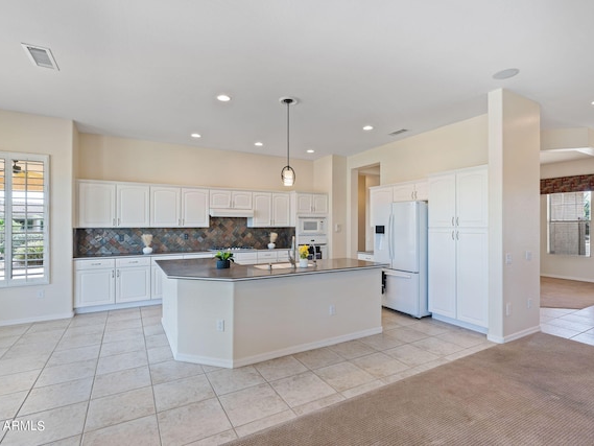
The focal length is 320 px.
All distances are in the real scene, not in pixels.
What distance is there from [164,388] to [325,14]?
338cm

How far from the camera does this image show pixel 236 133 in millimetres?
5470

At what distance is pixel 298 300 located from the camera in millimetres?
3616

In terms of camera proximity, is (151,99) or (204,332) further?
(151,99)

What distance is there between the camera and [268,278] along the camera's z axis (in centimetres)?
339

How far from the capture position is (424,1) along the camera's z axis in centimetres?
225

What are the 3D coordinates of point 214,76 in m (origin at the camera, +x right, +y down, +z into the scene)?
(-0.88, -1.57, 3.42)

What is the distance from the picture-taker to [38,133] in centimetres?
470

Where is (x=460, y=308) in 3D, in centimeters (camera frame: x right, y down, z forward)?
(228, 119, 434)

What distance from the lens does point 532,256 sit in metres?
4.11

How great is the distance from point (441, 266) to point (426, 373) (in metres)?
1.96

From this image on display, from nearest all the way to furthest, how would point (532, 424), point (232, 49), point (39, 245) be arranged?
point (532, 424)
point (232, 49)
point (39, 245)

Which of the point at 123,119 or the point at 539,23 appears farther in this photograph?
the point at 123,119

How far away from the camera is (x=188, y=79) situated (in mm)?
3497

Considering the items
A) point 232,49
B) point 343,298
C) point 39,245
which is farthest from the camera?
point 39,245

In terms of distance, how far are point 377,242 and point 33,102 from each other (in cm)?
536

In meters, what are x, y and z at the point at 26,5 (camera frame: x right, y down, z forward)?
(-1.96, -1.58, 2.35)

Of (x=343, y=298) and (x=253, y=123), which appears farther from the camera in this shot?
(x=253, y=123)

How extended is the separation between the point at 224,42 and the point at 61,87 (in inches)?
91.1

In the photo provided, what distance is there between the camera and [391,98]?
3960 millimetres

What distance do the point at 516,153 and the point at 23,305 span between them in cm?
704

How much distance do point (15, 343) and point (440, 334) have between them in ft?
17.4

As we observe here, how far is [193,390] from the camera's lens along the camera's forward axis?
2.80m
